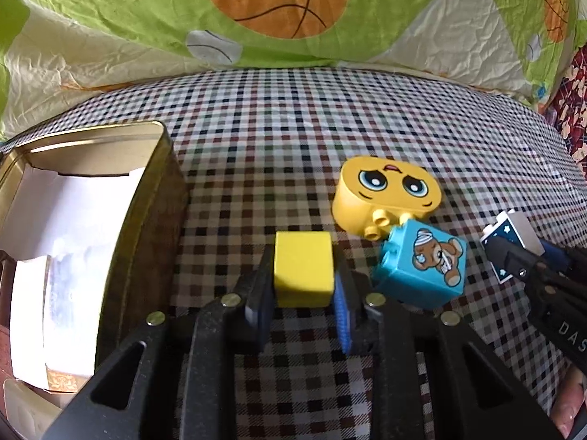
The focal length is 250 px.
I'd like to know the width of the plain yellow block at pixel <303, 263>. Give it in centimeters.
2.5 centimeters
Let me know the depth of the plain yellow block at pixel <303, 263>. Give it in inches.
3.9 inches
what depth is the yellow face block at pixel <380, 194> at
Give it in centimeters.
12.6 centimeters
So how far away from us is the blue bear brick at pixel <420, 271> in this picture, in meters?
0.098 meters
